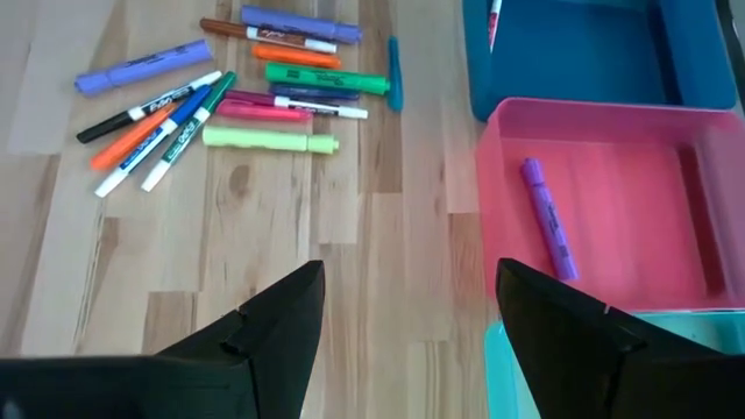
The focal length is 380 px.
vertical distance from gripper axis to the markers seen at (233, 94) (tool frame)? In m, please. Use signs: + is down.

-0.032

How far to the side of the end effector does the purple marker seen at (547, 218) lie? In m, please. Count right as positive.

0.151

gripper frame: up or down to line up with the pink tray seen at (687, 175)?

down

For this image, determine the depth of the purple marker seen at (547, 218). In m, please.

0.364

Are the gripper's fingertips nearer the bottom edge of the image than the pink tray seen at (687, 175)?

yes

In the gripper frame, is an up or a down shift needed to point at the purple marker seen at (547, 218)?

down

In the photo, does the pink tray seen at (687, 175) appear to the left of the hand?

no

